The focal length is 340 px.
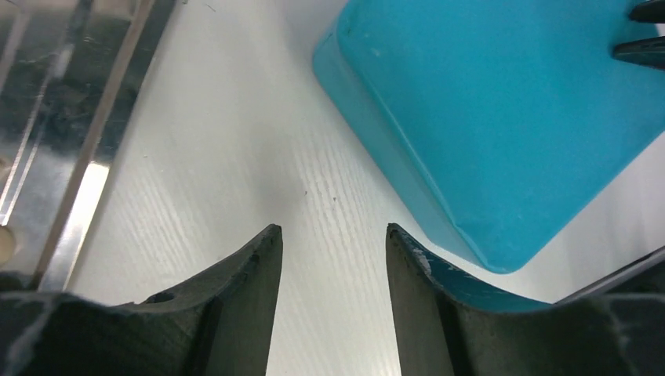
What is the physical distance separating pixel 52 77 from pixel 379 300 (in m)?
0.247

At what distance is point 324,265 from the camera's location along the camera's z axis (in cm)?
23.9

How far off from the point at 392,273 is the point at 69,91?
0.199 m

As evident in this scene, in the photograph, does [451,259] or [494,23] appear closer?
[494,23]

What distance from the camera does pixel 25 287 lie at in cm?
18.9

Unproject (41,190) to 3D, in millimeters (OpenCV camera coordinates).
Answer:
(-166, 1, 188)

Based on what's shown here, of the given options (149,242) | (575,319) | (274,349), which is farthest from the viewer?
(274,349)

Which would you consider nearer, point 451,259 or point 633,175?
point 451,259

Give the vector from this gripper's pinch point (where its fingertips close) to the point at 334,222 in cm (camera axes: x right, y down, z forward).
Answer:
(0.0, 0.4, 8.8)

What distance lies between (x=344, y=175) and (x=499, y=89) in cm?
10.8

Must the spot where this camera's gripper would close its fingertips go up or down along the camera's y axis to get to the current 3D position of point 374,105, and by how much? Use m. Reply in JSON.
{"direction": "up", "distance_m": 0.062}

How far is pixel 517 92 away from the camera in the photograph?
0.629ft

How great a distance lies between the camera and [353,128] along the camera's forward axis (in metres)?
0.229

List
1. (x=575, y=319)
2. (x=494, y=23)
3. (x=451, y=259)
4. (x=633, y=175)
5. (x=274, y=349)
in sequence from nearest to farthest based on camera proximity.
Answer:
(x=575, y=319), (x=494, y=23), (x=274, y=349), (x=451, y=259), (x=633, y=175)

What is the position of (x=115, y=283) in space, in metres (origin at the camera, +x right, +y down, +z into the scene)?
(-0.135, 0.058, 0.204)

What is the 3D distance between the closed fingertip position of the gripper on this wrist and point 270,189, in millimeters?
87

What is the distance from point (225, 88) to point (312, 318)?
0.166 metres

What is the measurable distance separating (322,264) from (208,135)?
0.114m

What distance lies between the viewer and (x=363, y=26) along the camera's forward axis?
16.3 centimetres

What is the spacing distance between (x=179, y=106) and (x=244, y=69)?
0.045 m

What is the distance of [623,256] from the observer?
1.050 ft

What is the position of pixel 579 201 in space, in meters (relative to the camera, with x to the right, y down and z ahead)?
(0.153, 0.008, 0.212)

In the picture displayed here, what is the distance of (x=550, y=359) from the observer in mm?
41

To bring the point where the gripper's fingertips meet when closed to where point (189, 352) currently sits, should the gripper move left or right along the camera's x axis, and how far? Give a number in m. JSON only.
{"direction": "left", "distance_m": 0.023}

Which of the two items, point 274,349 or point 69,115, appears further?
point 274,349

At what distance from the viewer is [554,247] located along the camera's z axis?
0.969ft

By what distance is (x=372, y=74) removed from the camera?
16.8cm
